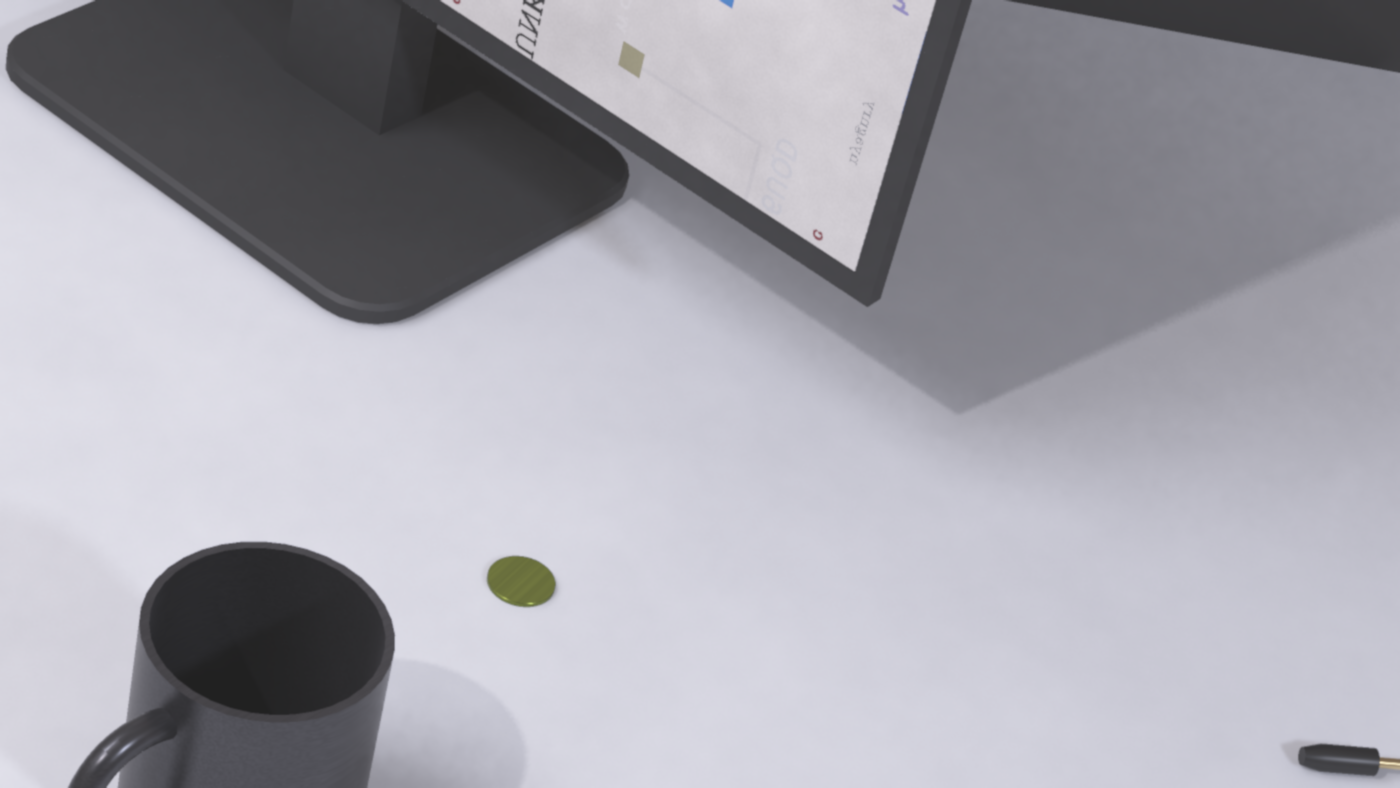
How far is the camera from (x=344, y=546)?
110.9 cm

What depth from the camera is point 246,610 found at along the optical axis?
991mm

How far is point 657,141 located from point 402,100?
156mm

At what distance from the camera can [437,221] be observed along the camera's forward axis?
1247mm

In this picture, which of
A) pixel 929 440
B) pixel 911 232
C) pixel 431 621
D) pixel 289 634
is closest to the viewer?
pixel 289 634

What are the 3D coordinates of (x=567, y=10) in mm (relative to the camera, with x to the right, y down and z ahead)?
(-49, -142, 1172)

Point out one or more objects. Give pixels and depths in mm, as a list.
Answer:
- plug [1345, 759]: 1117 mm

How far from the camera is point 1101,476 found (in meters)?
1.226

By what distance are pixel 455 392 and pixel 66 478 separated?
0.155m

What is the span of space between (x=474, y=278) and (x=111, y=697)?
0.882 ft

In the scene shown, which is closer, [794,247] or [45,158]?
[794,247]

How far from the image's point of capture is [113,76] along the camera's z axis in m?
1.277

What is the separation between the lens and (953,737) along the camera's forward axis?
1.098m

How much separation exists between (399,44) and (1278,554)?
39.9 centimetres

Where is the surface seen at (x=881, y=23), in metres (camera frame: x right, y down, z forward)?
(0.062, -0.127, 1.080)

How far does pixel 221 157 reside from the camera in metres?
1.250

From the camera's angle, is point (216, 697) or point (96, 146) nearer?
point (216, 697)

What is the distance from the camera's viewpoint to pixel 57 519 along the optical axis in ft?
3.576
